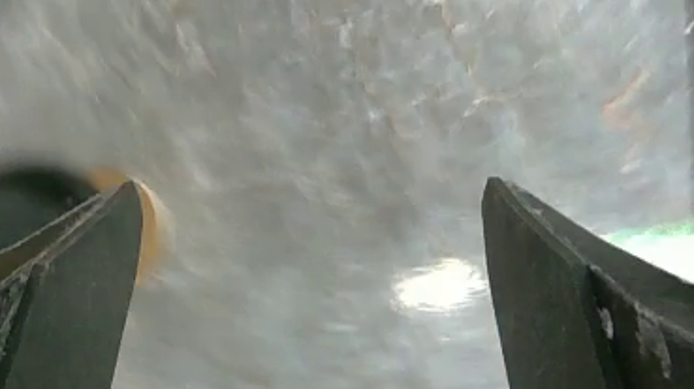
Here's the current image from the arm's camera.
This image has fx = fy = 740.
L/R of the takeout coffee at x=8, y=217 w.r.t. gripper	left
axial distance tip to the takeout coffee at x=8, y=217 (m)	0.070
